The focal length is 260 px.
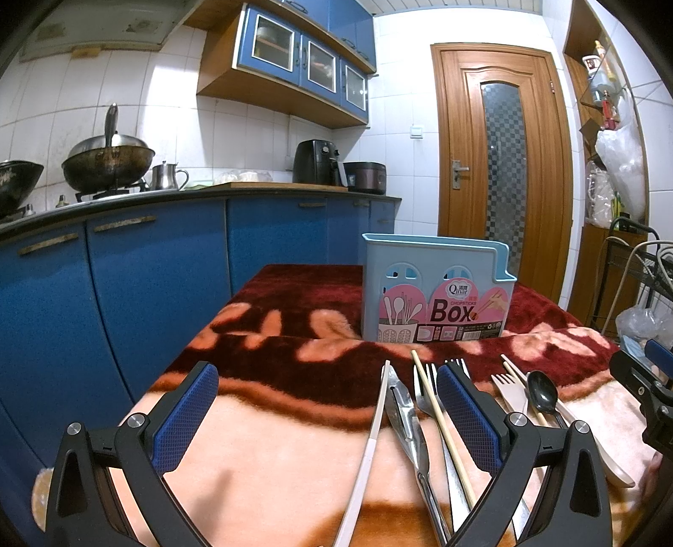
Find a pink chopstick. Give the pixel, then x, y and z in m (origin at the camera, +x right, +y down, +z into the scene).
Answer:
(365, 456), at (0.019, 0.113, 0.133)

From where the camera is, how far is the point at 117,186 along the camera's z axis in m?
0.53

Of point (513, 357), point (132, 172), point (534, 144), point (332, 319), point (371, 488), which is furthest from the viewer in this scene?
point (534, 144)

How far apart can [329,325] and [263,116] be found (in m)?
1.37

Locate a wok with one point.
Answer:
(109,161)

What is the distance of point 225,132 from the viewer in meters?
1.07

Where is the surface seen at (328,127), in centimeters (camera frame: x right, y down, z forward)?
(-5.0, -105.3, 167.7)

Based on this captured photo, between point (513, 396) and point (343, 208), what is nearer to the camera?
point (513, 396)

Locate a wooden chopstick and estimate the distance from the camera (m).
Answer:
(442, 426), 0.150 m

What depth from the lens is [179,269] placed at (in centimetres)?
56.0

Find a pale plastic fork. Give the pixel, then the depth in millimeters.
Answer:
(512, 390), 166 millimeters

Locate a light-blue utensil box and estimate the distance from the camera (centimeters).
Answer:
(438, 290), 26.0 centimeters

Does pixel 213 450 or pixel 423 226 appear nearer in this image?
pixel 213 450

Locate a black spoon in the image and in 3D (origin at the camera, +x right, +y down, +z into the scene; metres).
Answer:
[542, 390], at (0.167, 0.090, 0.146)

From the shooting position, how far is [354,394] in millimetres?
191

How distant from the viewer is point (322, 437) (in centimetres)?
14.9

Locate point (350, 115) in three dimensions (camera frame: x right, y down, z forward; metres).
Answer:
(0.091, -0.984, 1.421)

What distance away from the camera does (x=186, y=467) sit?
4.24 inches

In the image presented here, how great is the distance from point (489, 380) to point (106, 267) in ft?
2.18

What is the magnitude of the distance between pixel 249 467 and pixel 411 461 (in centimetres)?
9.9

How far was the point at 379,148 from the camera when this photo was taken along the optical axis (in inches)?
63.87

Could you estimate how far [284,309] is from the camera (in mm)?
353

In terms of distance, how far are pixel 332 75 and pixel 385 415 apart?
1.60m
